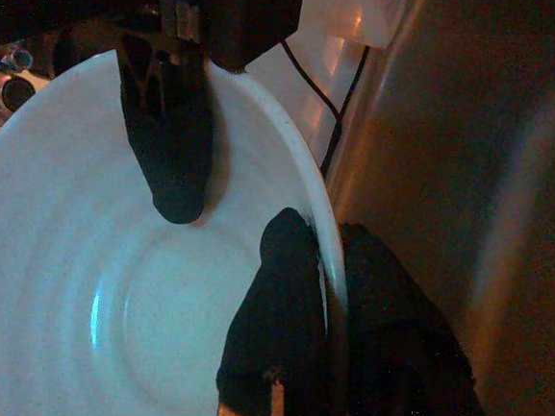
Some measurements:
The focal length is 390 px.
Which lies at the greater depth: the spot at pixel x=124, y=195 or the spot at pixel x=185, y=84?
spot at pixel x=124, y=195

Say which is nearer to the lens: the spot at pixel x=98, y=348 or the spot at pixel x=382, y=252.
spot at pixel x=382, y=252

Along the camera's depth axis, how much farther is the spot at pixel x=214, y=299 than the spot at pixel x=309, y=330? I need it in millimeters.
77

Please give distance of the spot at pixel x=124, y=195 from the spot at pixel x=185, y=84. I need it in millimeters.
69

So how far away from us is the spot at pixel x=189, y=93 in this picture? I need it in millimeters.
109

